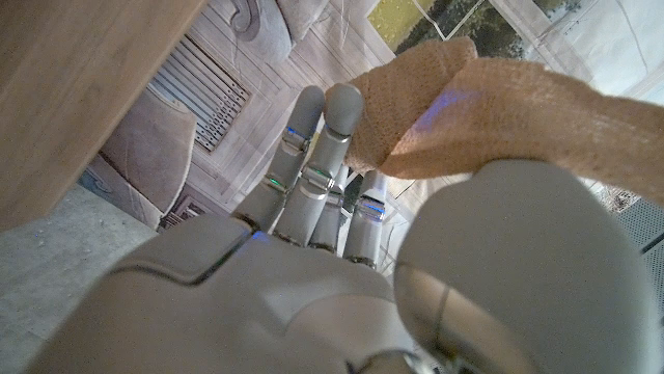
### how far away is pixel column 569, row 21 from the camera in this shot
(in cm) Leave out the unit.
37.0

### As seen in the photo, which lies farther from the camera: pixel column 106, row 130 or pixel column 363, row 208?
pixel column 106, row 130

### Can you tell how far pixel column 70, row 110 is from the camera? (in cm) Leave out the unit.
30.5

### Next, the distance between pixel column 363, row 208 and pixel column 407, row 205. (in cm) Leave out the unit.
40.9

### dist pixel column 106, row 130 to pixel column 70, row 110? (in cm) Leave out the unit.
9.1

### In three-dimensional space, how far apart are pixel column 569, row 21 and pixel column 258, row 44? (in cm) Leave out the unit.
51.2

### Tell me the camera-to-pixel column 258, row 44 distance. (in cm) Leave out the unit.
40.8

